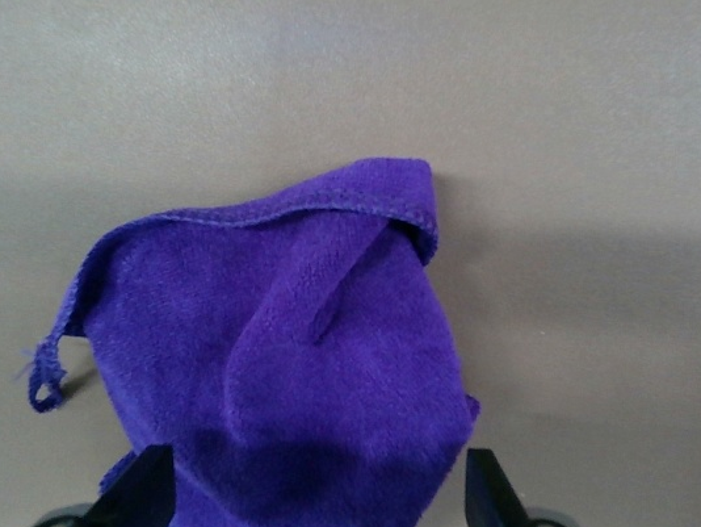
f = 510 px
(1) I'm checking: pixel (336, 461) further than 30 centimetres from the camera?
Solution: no
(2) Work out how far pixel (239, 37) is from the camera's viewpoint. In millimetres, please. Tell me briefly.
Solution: In this image, the depth of pixel (239, 37) is roughly 169 millimetres.
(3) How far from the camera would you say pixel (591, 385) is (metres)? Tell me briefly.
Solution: Pixel (591, 385) sits 0.181 metres from the camera.
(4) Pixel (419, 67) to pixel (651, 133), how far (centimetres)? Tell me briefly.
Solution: The distance separating pixel (419, 67) and pixel (651, 133) is roughly 7.8 centimetres.
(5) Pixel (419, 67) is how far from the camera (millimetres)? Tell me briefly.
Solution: From the lens, pixel (419, 67) is about 166 millimetres away.
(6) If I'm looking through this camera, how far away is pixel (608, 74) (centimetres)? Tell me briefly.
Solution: In camera coordinates, pixel (608, 74) has a depth of 16.0 centimetres.
